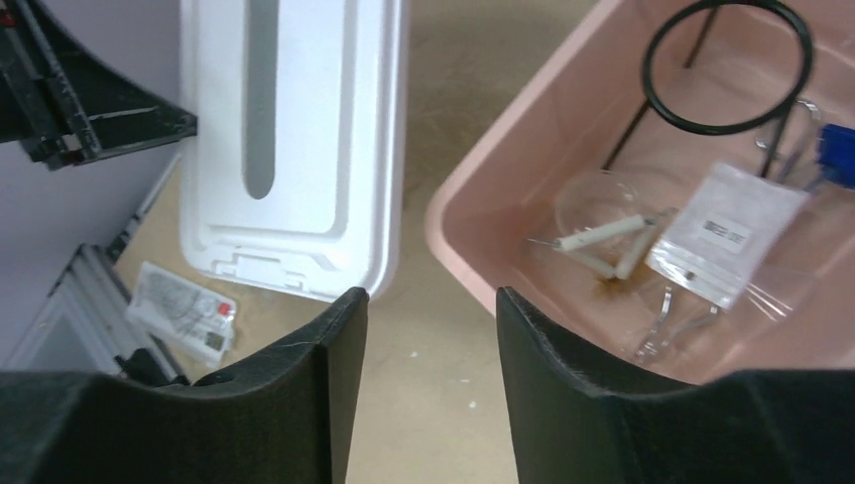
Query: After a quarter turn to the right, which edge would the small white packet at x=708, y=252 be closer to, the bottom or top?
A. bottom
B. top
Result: A. bottom
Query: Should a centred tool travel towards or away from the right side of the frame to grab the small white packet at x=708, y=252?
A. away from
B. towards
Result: B. towards
